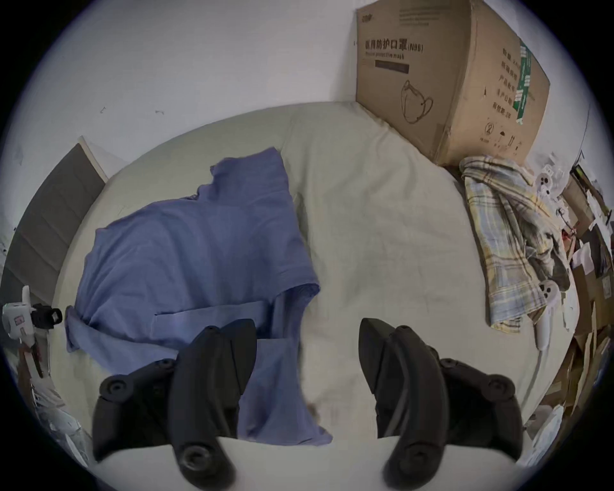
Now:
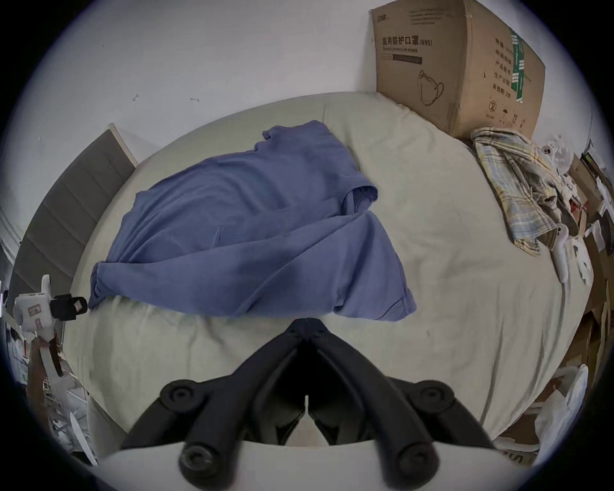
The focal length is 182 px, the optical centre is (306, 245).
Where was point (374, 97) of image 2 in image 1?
[352, 109]
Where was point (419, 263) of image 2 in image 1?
[355, 381]
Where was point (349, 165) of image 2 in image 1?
[289, 242]
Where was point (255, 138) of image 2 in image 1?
[205, 173]
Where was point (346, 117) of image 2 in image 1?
[311, 141]
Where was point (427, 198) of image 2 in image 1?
[387, 284]
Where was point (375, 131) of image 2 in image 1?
[341, 165]
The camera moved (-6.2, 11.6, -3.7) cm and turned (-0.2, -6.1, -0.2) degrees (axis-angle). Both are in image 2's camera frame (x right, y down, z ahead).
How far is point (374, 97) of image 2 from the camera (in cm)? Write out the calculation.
Match in image 1: (352, 109)
Lens distortion: too large to triangulate
Estimated depth ≈ 58.0 cm
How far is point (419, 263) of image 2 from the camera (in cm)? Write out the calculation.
Match in image 1: (355, 381)
Lens distortion: too large to triangulate
Estimated depth ≈ 17.7 cm
